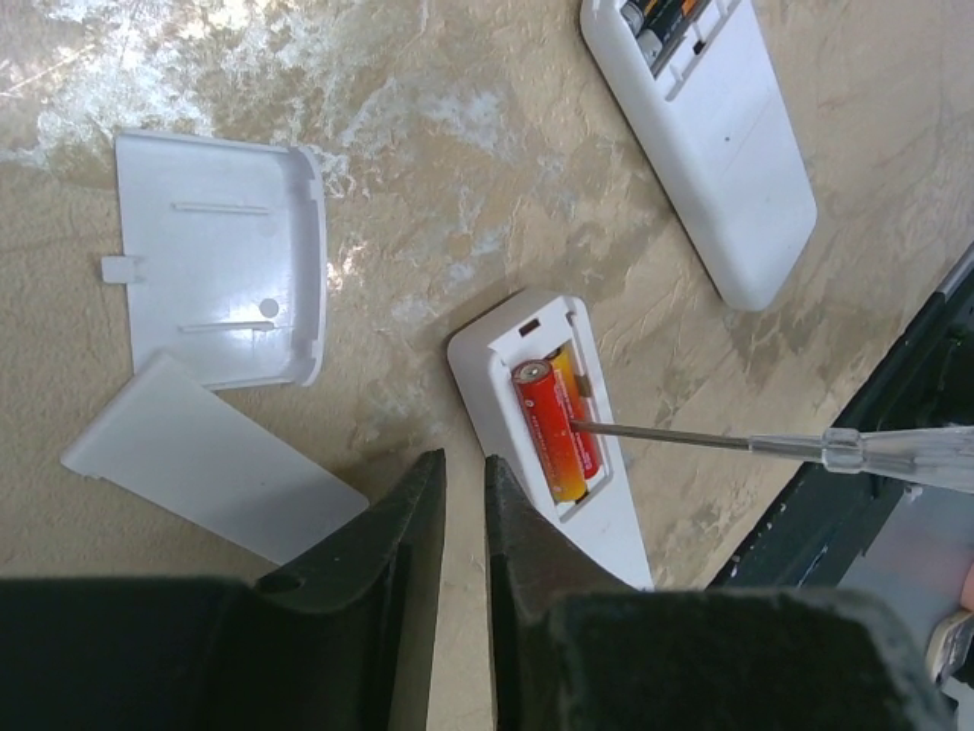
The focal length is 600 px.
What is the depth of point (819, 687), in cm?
3.0
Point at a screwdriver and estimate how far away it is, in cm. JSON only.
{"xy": [935, 457], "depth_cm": 11.6}
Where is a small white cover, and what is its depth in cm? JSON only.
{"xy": [221, 267], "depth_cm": 11.7}
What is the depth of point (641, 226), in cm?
19.5
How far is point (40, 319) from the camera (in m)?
0.102
